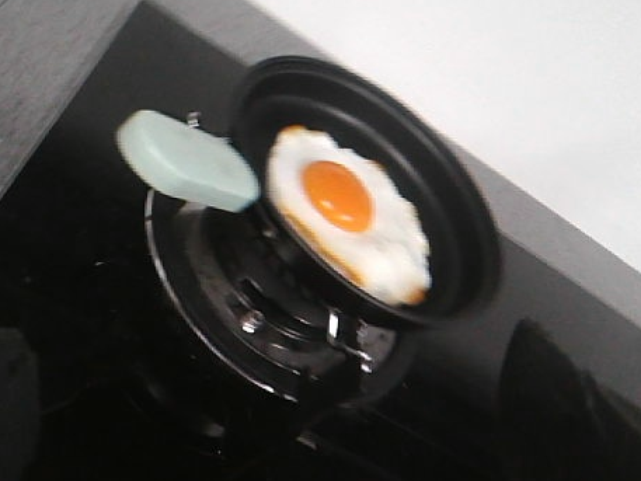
Measured from the camera, pixel <265, 288> is 34.2 cm away.
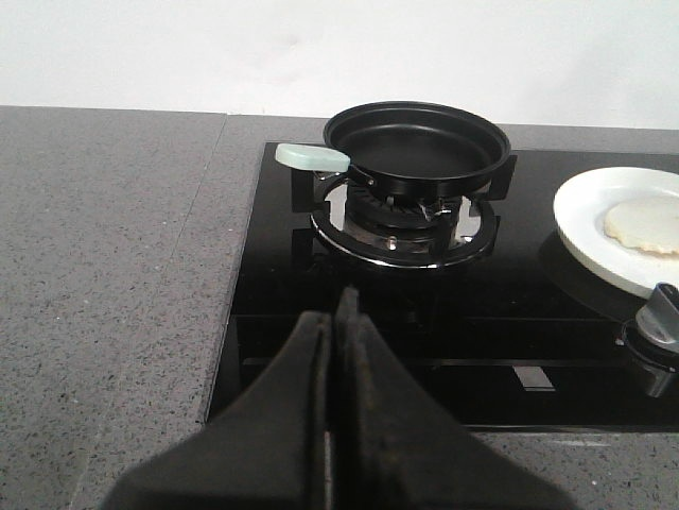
Measured from the camera, pixel <594, 50> is 69.3 cm away.
